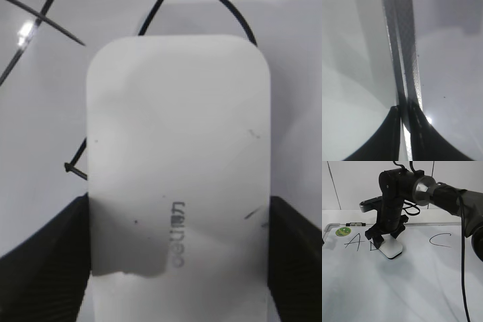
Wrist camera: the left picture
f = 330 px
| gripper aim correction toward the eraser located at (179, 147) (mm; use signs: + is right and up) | (+1, +29) |
